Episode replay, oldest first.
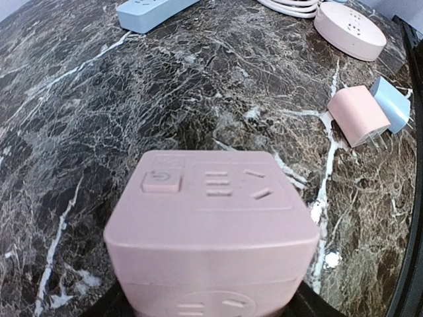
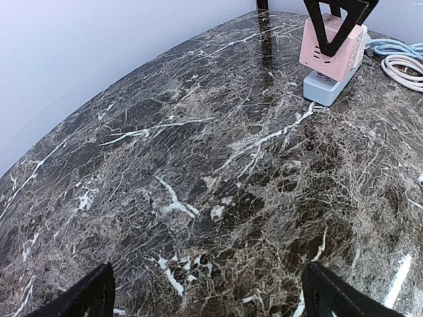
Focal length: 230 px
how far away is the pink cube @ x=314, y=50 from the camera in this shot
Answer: 22.0 cm
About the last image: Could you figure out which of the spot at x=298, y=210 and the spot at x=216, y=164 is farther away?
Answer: The spot at x=216, y=164
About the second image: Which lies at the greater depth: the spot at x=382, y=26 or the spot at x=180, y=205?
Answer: The spot at x=382, y=26
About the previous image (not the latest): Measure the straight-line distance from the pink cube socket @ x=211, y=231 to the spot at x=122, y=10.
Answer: 24.3 cm
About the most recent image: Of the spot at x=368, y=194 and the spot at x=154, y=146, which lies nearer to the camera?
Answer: The spot at x=368, y=194
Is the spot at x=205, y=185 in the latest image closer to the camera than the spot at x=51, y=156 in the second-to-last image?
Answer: Nope
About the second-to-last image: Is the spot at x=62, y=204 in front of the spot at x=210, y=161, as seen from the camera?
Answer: Nope
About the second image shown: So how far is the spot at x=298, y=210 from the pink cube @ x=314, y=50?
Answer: 17.9 cm
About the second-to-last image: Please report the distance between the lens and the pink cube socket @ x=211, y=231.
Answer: 5.3 cm
